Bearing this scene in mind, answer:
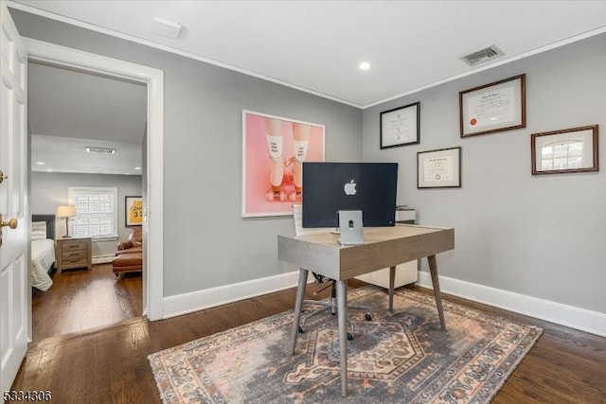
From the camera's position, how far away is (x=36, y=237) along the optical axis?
5.91m

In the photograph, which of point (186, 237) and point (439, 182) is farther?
point (439, 182)

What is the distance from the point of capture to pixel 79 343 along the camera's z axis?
2002 mm

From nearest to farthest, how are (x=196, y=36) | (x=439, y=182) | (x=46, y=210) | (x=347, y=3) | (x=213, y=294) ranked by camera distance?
(x=347, y=3), (x=196, y=36), (x=213, y=294), (x=439, y=182), (x=46, y=210)

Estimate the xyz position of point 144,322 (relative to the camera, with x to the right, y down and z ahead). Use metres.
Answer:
(-1.33, 1.01, 2.36)

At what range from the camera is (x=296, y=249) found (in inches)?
66.3

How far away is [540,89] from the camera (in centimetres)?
245

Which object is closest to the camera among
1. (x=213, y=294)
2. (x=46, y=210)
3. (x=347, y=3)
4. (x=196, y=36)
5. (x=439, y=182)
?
(x=347, y=3)

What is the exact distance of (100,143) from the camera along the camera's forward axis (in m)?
4.62

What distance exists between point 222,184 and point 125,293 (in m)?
2.53

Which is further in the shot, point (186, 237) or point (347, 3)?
point (186, 237)

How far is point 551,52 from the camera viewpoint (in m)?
2.38

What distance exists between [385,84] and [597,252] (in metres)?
2.41

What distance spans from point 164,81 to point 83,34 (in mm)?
581

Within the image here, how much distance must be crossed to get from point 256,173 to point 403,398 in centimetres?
224

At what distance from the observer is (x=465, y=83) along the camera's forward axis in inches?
115

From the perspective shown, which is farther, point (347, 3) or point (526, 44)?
point (526, 44)

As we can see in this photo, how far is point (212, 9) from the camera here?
1912 mm

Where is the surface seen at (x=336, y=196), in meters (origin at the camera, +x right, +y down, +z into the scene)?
(0.20, -0.03, 1.71)

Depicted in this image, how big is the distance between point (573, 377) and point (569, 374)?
25mm

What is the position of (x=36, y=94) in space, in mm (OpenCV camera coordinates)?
(-2714, -1099, 2857)

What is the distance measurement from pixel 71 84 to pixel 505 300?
459 cm

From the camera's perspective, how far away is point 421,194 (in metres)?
3.34
